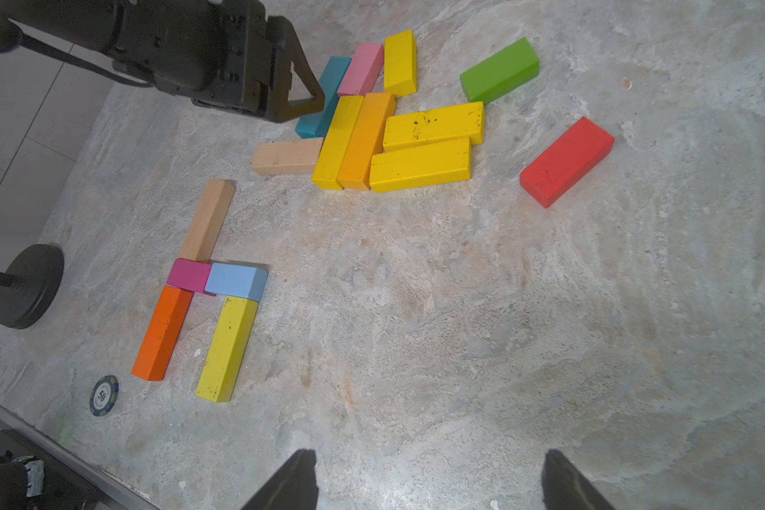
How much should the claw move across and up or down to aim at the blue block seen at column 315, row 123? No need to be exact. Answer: Move the gripper 12 cm to the left and 9 cm up.
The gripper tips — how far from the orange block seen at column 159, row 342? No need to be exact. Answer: roughly 35 cm
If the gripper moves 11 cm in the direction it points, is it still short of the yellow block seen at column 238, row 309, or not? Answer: yes
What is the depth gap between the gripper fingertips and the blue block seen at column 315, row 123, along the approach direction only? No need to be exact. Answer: 30 cm or so.
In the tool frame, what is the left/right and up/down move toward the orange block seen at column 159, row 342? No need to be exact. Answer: To center the orange block seen at column 159, row 342 on the tool axis, the gripper moves 27 cm to the left and 10 cm down.
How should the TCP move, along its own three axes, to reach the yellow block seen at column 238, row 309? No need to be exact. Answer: The TCP reaches the yellow block seen at column 238, row 309 after a tool-frame translation of 18 cm to the left, 6 cm down and 19 cm forward.
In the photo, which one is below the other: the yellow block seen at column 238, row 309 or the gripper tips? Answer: The gripper tips appear below the yellow block seen at column 238, row 309 in the photo.
